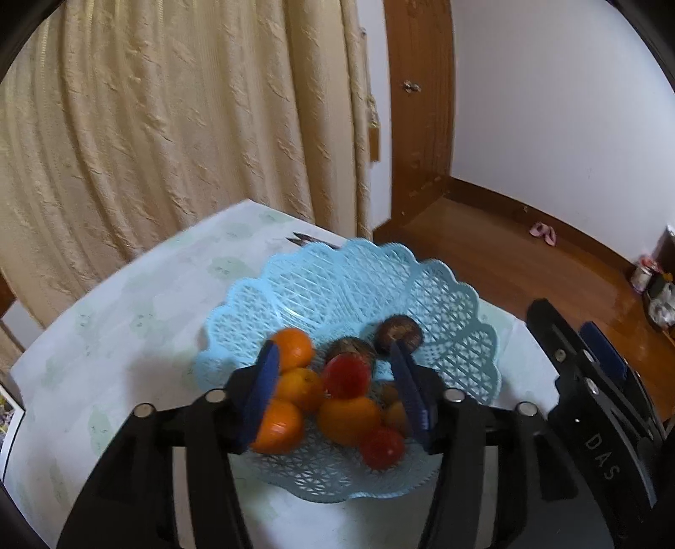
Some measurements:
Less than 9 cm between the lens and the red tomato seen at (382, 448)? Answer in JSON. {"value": false}
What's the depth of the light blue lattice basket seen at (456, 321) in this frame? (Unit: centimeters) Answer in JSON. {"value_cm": 19.3}
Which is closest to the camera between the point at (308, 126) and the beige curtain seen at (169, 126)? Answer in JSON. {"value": "beige curtain seen at (169, 126)"}
